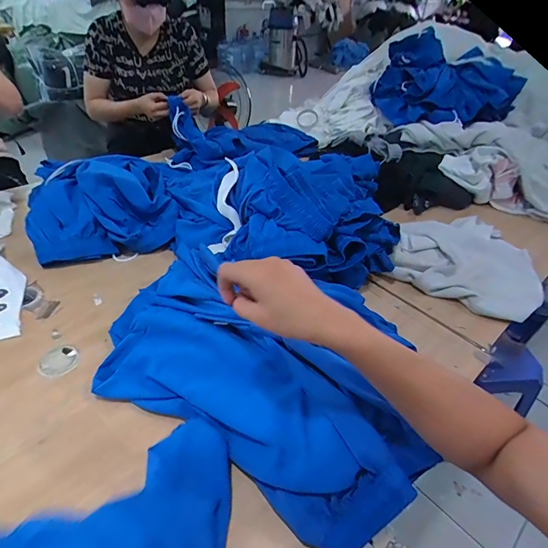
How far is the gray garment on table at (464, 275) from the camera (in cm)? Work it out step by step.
Opposite edges: (399, 237), (543, 292)
Physical span ≈ 37.0 cm
Span in the image = √((543 - 399)² + (292 - 237)²) = 154 px
Focal length ≈ 370 px
Distance = focal length · physical span / span in the image = 370 · 37.0 / 154 = 88.9 cm
